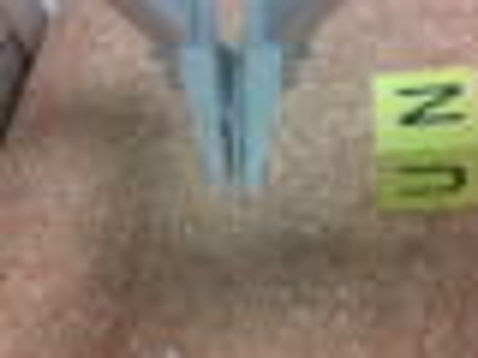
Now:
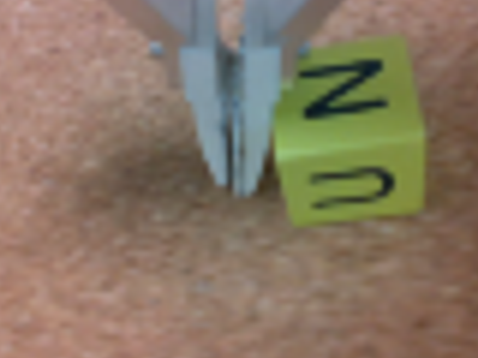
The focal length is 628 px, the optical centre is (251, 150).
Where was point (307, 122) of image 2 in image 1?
moved
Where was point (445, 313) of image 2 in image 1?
out of view
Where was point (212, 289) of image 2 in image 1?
out of view
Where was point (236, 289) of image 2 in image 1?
out of view
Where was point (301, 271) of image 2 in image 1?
out of view
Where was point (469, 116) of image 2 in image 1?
out of view
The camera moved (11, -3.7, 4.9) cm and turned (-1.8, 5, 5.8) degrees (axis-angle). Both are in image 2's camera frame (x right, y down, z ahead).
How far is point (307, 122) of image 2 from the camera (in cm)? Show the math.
Match in image 1: it moved, so can't triangulate
Depth by eye ≈ 15.0 cm
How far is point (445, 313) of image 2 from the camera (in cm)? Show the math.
Match in image 1: out of view, so can't triangulate
Depth by eye ≈ 15.4 cm
